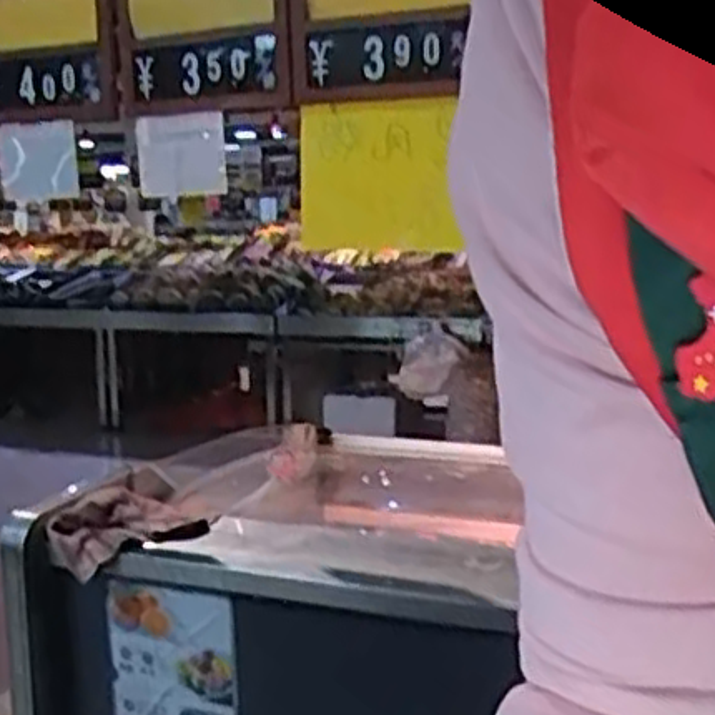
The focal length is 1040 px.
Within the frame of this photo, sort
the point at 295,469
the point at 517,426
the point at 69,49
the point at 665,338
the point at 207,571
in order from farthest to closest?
the point at 295,469, the point at 69,49, the point at 207,571, the point at 517,426, the point at 665,338

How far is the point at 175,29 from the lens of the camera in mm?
1368

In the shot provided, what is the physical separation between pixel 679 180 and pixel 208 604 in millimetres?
1136

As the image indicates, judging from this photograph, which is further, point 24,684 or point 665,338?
point 24,684

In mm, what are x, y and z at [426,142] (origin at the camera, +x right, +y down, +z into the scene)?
(88, -275, 1333)

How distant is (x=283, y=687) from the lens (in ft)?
4.51

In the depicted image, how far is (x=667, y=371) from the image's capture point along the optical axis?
264 millimetres

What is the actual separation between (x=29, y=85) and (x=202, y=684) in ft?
2.77

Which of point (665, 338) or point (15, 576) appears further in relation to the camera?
point (15, 576)

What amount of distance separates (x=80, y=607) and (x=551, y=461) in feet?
3.80

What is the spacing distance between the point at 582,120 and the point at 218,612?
112.3cm

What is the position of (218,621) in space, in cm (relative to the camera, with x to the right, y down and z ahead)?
(-17.3, 32.9, 128.4)

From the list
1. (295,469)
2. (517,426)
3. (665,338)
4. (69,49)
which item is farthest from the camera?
(295,469)

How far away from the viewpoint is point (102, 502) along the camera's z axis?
1374mm

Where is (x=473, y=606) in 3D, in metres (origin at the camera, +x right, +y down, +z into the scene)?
(0.134, 0.289, 1.200)

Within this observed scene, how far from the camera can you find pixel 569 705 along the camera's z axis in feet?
1.09

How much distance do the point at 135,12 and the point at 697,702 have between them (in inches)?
50.09

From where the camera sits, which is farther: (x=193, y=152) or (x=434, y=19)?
(x=193, y=152)

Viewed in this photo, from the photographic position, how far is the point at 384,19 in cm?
130.1

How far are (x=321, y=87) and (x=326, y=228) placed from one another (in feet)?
0.58

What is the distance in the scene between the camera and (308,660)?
1.41 metres

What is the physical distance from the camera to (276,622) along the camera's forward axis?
4.509 ft

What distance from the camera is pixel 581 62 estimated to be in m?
0.24
